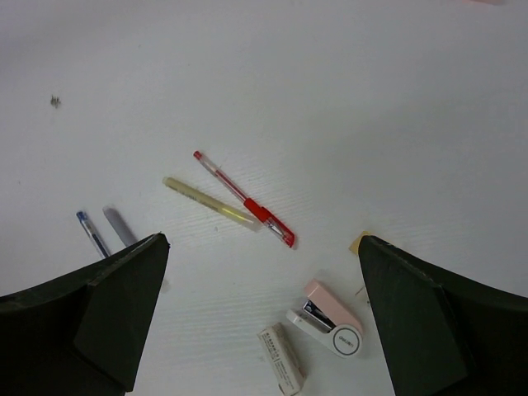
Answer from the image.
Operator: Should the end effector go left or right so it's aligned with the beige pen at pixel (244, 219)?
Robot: Left
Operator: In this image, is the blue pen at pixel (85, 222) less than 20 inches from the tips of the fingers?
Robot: Yes
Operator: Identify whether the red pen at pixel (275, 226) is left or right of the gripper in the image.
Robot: Right
